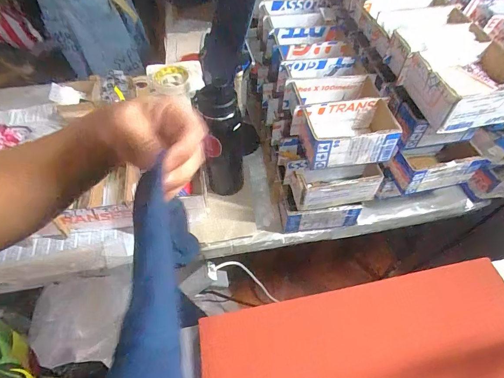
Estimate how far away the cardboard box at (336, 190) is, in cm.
62.0
